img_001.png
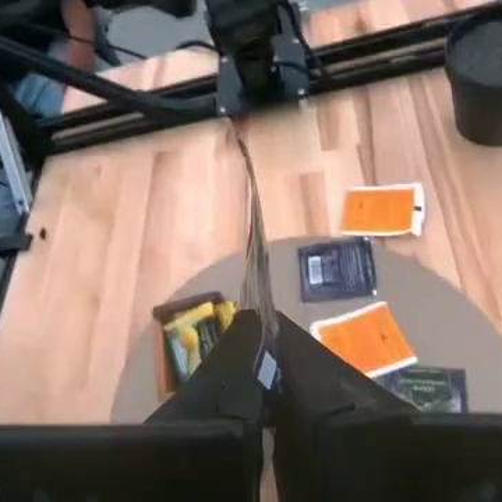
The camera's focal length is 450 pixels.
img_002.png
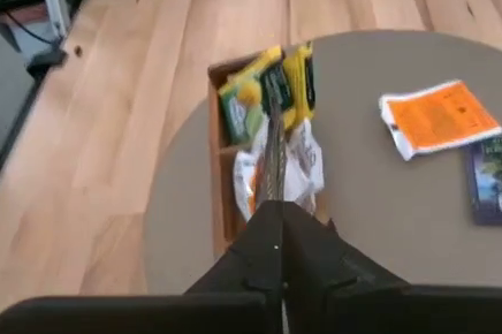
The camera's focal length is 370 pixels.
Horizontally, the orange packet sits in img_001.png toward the right.
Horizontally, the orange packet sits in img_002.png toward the right.
